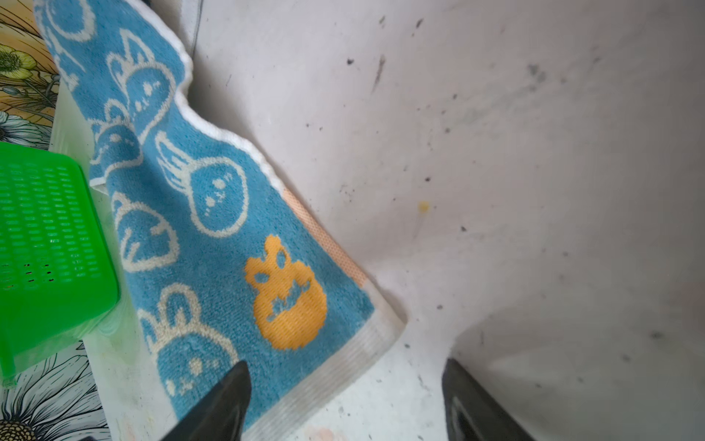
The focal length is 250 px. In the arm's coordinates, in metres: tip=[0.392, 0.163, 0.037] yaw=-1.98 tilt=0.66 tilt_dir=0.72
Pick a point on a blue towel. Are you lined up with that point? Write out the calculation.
Blue towel: at (246, 287)
Going straight down, the gripper lands at: (370, 344)
Offset right in the image: about -0.068 m
Offset up in the image: about 0.015 m
Image right, in the arm's axes = (cos(yaw), sin(yaw)) = (cos(-1.98), sin(-1.98)) = (-0.398, -0.917)
Image up, in the arm's axes = (-sin(yaw), cos(yaw)) = (0.917, -0.398)
Move = offset right * image right + offset up * image up = -0.068 * (-0.398, -0.917) + 0.015 * (0.917, -0.398) = (0.041, 0.056) m
Goal = tip + move = (0.392, 0.163) + (0.041, 0.056) = (0.433, 0.219) m
Distance to move = sqrt(0.041^2 + 0.056^2) = 0.069 m
Lined up (within 0.02 m)? 0.069 >= 0.02, so no
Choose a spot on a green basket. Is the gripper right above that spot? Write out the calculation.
Green basket: at (60, 291)
Going straight down, the gripper lands at: (370, 344)
Offset right in the image: about -0.342 m
Offset up in the image: about -0.040 m (as if seen from straight overhead; perspective puts the point's pixel above the landing spot)
Image right, in the arm's axes = (cos(yaw), sin(yaw)) = (cos(-1.98), sin(-1.98)) = (-0.398, -0.917)
Image up, in the arm's axes = (-sin(yaw), cos(yaw)) = (0.917, -0.398)
Move = offset right * image right + offset up * image up = -0.342 * (-0.398, -0.917) + (-0.040) * (0.917, -0.398) = (0.099, 0.330) m
Goal = tip + move = (0.392, 0.163) + (0.099, 0.330) = (0.491, 0.493) m
Distance to move = sqrt(0.099^2 + 0.330^2) = 0.345 m
Lined up (within 0.02 m)? 0.345 >= 0.02, so no
